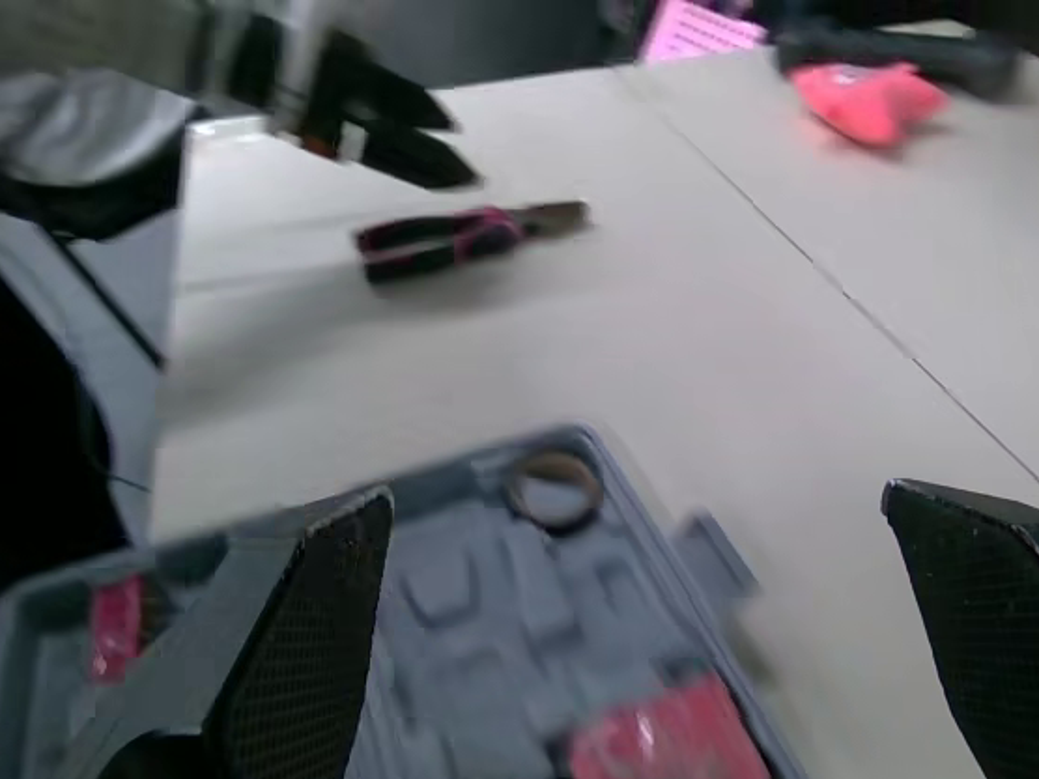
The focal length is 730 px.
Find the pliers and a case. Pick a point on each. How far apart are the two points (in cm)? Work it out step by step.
Pliers: pixel (466, 232), depth: about 46.5 cm
Case: pixel (483, 750), depth: about 24.5 cm
Difference in the image plane: about 24.2 cm
Depth difference = 46.5 - 24.5 = 22.0 cm
Straight-line distance = sqrt(difference in the image plane^2 + depth difference^2) = sqrt(24.2^2 + 22.0^2) = 32.7 cm
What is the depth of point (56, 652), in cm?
28.2
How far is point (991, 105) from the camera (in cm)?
63.1
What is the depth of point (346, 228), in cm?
49.5
